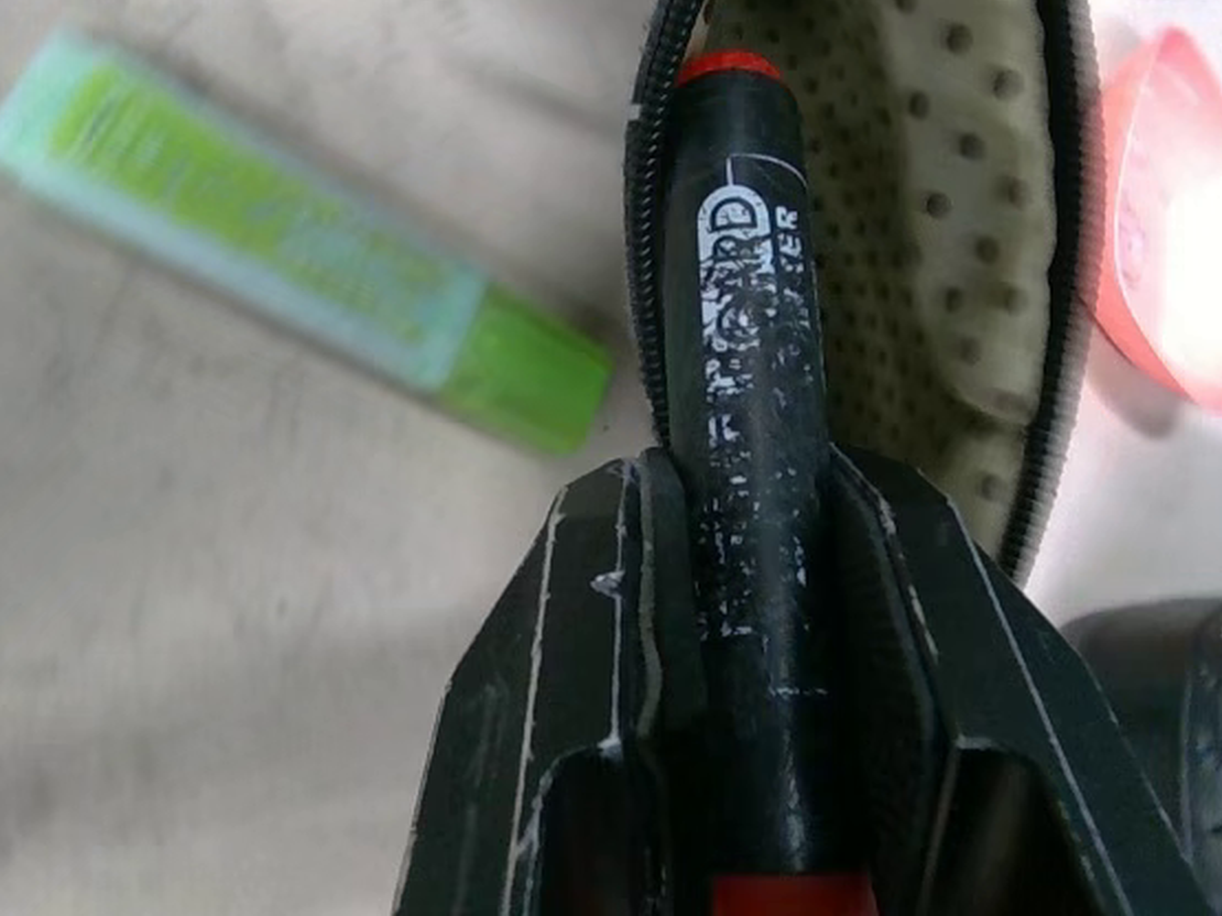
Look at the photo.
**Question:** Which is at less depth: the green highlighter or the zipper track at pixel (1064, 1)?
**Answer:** the zipper track

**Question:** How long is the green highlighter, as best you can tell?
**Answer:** 11.6 cm

